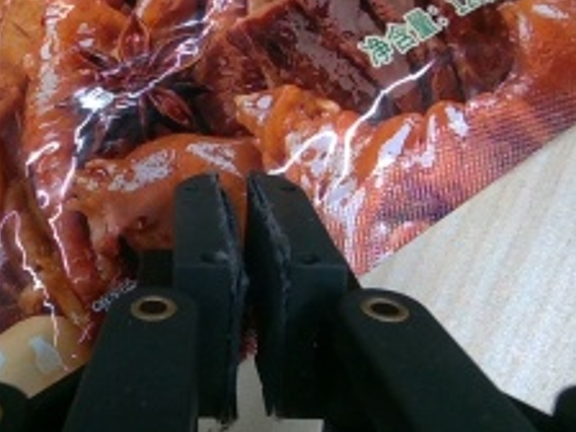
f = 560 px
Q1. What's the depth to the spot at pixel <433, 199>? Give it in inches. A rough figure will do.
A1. It's 5 in away.

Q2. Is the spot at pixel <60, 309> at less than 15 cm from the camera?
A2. yes

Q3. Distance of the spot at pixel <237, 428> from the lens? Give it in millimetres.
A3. I'd say 104 mm.

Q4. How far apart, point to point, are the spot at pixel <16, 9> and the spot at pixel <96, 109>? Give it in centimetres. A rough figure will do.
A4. roughly 3 cm

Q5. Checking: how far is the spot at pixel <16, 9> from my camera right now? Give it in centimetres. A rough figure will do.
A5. I'd estimate 11 cm.

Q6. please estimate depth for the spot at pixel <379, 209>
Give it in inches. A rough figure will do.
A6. About 5 in.

